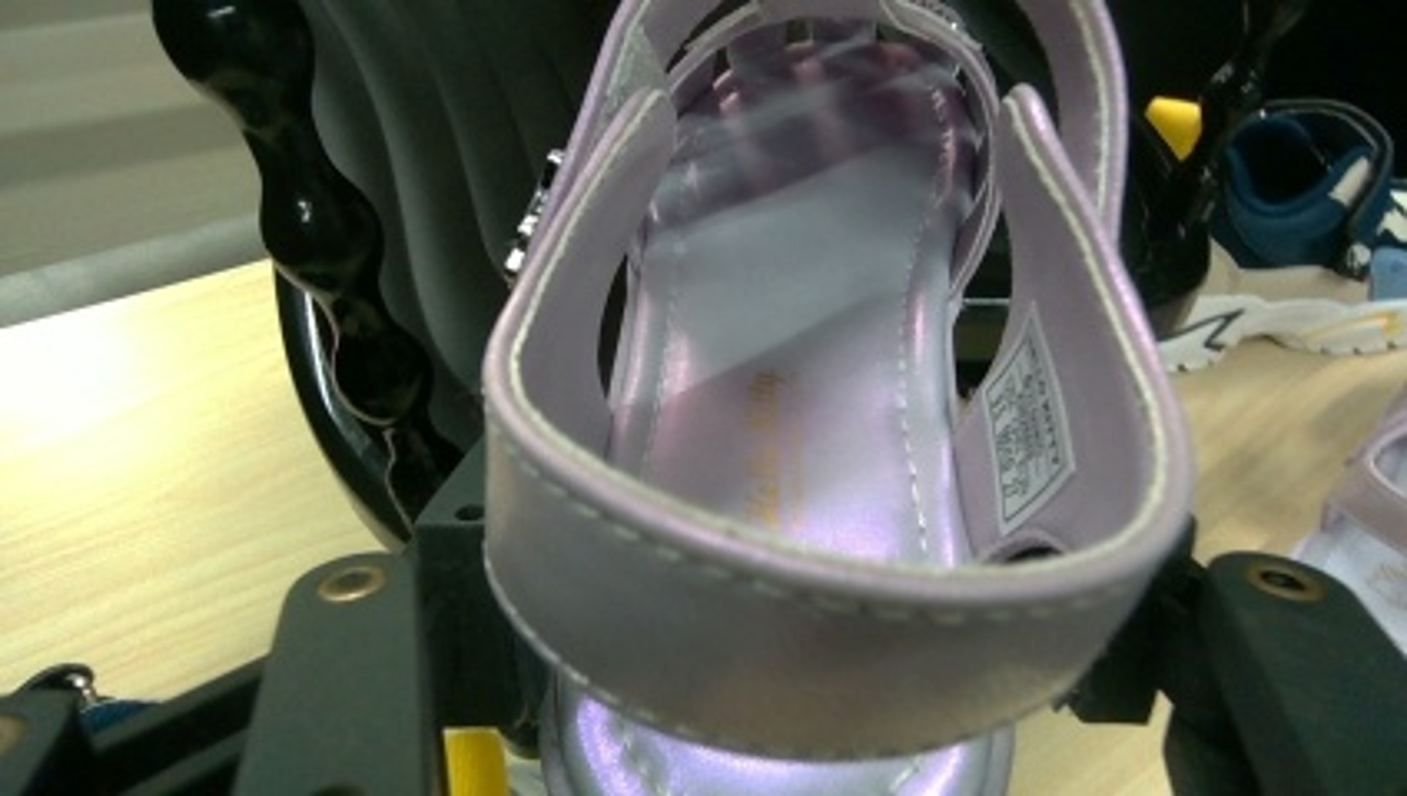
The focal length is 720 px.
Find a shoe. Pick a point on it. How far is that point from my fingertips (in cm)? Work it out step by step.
Where the fingertips would meet: at (765, 446), depth ≈ 11.4 cm
Shoe: at (1305, 276), depth ≈ 31.7 cm
Ahead = object depth − fingertip depth = 31.7 − 11.4 = 20.3 cm
Right of the fingertips ≈ 25.7 cm
Down from the fingertips ≈ -6.1 cm
Total distance = √(ahead² + right² + down²) = √(20.3² + 25.7² + (-6.1)²) = 33.3 cm
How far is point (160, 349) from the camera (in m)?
0.357
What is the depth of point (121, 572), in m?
0.266
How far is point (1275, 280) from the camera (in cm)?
31.5
